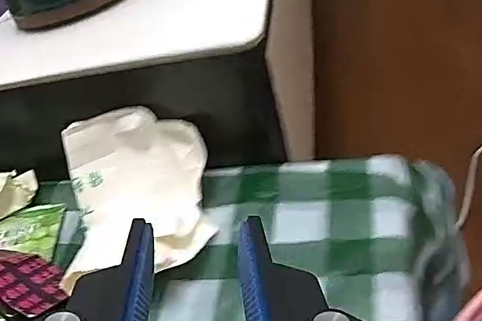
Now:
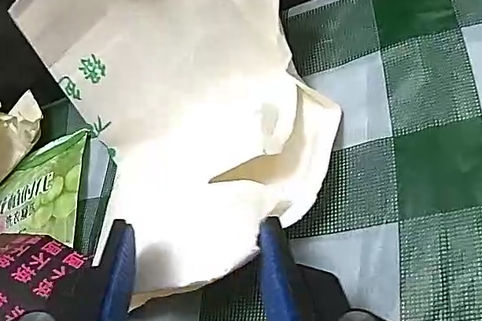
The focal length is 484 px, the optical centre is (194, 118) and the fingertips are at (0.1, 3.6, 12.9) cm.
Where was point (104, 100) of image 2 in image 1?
[94, 196]
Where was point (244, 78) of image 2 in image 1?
[173, 203]
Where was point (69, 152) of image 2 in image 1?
[52, 214]
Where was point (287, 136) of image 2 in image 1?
[180, 230]
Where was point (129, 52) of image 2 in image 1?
[118, 176]
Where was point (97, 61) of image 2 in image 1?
[99, 176]
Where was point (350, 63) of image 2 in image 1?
[221, 206]
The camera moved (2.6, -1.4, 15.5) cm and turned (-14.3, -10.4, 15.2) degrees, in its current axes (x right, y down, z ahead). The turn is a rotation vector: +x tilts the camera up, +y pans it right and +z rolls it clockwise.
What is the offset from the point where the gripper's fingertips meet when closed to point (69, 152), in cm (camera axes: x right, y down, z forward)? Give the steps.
Match in image 1: (52, 214)
Lens distortion: small
Corrected for the turn = (52, 214) rotated by (14.3, 10.4, -15.2) degrees = (158, 113)
Shift in x = 158 - 69 = 89 px
Pixels from centre = 158 - 194 = -36 px
Depth = (focal length × move right - pixels from centre × move ahead) / shift = (484 × 2.6 - (-36) × 15.5) / 89 = (1258.4 - (-558)) / 89 = 1816.4 / 89 = 20.4 cm
Right of the camera = (x - centre x) × depth / focal length = (69 - 194) × 20.4 / 484 = -5.3 cm
Down from the camera = (y - centre y) × depth / focal length = (152 - 118) × 20.4 / 484 = 1.4 cm
Offset = (right, down, depth) - fingertips = (-5.3, 1.4, 20.4) - (0.1, 3.6, 12.9) = (-5.4, -2.2, 7.5) cm
Is that point where the fingertips would close? no
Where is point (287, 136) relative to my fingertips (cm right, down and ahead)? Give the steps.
Match in image 1: (180, 230)
Lens distortion: too large to triangulate
Depth by eye ≈ 13.0 cm
Right of the camera = (x - centre x) × depth / focal length = (287 - 194) × 13.0 / 484 = 2.5 cm
Down from the camera = (y - centre y) × depth / focal length = (136 - 118) × 13.0 / 484 = 0.5 cm
Offset = (right, down, depth) - fingertips = (2.5, 0.5, 13.0) - (0.1, 3.6, 12.9) = (2.4, -3.1, 0.1) cm
Is that point where the fingertips would close? no
